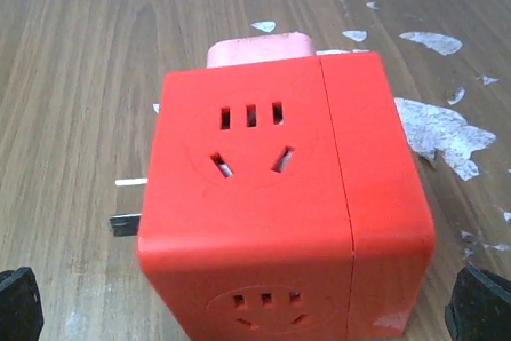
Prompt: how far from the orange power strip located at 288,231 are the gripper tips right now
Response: about 2.0 cm

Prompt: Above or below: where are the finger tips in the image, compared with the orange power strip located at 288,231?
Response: below

